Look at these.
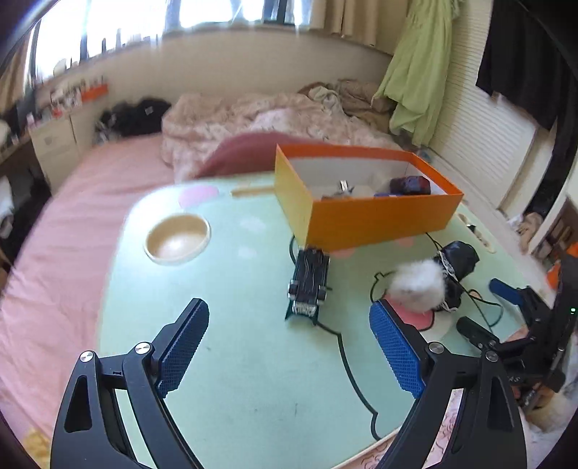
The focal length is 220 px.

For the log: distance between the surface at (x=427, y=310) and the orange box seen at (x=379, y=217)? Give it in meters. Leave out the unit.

0.102

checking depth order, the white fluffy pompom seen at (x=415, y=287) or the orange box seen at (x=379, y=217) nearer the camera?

white fluffy pompom

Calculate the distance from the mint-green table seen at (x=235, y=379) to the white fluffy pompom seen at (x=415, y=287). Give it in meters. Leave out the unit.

0.156

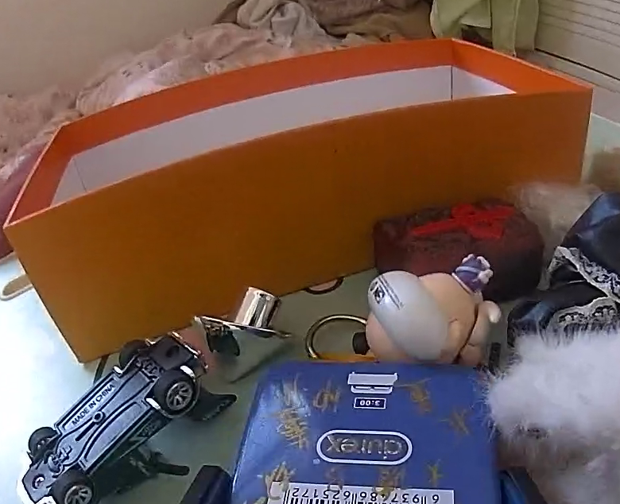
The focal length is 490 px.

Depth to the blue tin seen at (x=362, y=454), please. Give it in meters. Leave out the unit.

0.101

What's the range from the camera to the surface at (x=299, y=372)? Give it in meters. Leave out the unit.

0.123

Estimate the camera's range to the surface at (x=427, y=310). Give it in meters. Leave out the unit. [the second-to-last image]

0.166

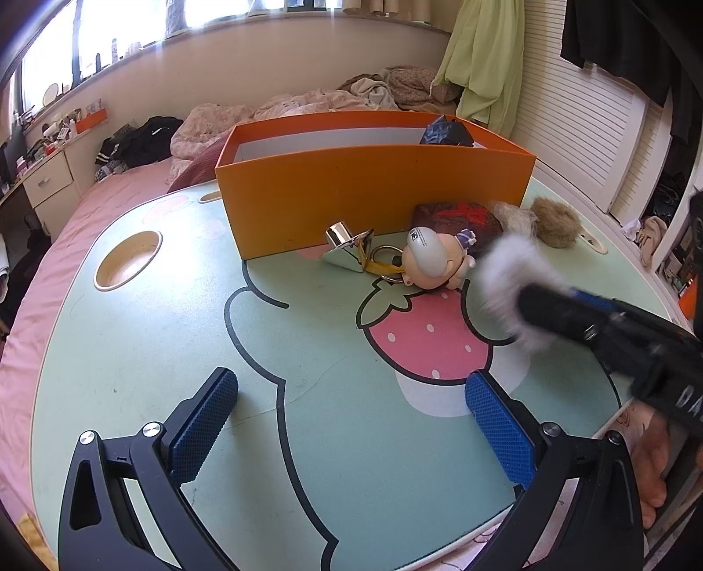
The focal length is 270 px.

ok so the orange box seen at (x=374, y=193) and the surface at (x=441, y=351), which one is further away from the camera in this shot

orange box seen at (x=374, y=193)

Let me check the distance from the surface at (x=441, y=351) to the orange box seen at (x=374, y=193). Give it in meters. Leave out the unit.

0.102

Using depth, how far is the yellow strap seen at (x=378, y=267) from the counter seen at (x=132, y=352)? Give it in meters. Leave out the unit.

0.160

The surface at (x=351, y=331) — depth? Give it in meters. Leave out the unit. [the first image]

0.167

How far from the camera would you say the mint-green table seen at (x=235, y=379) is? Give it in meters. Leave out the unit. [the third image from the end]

0.133

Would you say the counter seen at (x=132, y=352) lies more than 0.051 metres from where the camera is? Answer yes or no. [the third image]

Yes.

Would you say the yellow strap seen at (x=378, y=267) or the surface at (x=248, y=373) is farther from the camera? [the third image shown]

yellow strap seen at (x=378, y=267)

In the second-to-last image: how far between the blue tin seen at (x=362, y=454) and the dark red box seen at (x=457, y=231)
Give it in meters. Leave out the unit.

0.096

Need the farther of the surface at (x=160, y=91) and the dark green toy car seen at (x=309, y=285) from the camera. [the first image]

surface at (x=160, y=91)

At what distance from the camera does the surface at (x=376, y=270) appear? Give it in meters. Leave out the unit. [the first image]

0.215

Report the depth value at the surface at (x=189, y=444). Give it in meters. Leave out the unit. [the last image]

0.064

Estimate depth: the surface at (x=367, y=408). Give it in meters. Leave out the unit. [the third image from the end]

0.120

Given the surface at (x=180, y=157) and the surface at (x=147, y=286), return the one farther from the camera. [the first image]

surface at (x=180, y=157)

